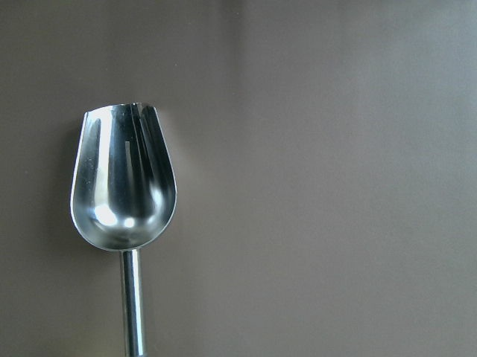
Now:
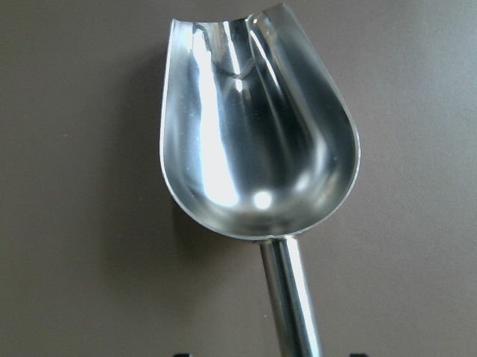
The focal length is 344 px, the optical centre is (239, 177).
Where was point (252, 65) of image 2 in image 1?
[134, 138]
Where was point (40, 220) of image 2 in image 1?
[12, 221]
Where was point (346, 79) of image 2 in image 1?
[198, 147]
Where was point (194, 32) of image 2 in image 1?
[103, 113]
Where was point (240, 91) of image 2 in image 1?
[125, 155]
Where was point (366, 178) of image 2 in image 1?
[202, 209]
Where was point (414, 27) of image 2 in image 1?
[246, 114]
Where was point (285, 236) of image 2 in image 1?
[132, 250]
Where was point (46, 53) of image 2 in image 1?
[13, 118]
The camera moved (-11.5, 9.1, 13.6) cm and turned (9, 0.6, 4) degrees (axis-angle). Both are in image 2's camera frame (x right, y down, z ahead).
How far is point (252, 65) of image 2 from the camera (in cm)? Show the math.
Same point in image 1: (134, 138)
Lens distortion: small
Without the rotation = (134, 138) rotated by (-9, -0.6, -4) degrees = (130, 200)
Shift in y = 200 − 65 = 135 px
Pixels from centre = 200 − 177 = 23 px
Depth = (focal length × move down − pixels from centre × move ahead) ÷ shift = (344 × 9.1 − 23 × 13.6) ÷ 135 = (3130.4 − 312.8) ÷ 135 = 2817.6 ÷ 135 = 20.9 cm
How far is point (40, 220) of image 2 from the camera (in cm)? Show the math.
Same point in image 1: (12, 221)
Lens distortion: small
Without the rotation = (12, 221) rotated by (-9, -0.6, -4) degrees = (4, 295)
Shift in y = 295 − 220 = 75 px
Pixels from centre = 295 − 177 = 118 px
Depth = (focal length × move down − pixels from centre × move ahead) ÷ shift = (344 × 9.1 − 118 × 13.6) ÷ 75 = (3130.4 − 1604.8) ÷ 75 = 1525.6 ÷ 75 = 20.3 cm
